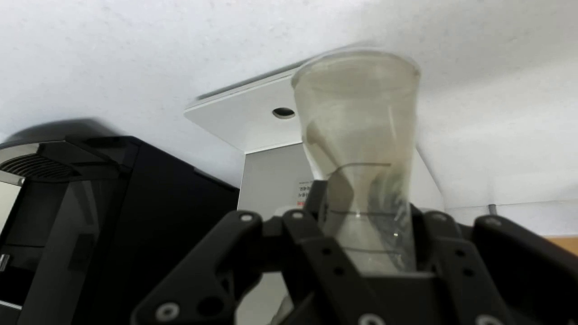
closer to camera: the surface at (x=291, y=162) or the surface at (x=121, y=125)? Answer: I'd say the surface at (x=291, y=162).
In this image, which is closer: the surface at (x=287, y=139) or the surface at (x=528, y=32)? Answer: The surface at (x=528, y=32) is closest.
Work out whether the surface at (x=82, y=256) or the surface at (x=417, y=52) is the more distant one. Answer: The farther one is the surface at (x=82, y=256).
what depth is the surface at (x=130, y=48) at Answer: It's about 27.3 cm away.
